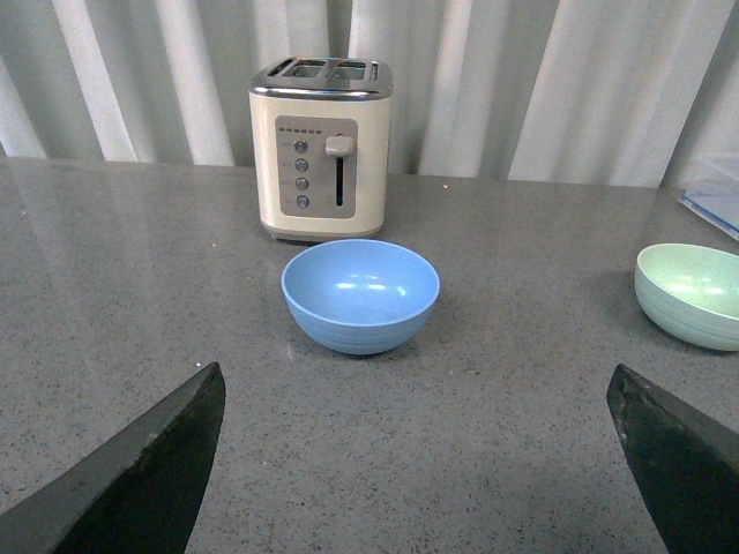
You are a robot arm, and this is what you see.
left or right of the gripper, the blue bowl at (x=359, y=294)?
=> left
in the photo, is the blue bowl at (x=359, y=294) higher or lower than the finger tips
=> higher
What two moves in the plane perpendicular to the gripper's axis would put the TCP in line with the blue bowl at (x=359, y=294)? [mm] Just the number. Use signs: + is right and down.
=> [-17, 165]
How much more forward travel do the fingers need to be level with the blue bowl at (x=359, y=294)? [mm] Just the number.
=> 308
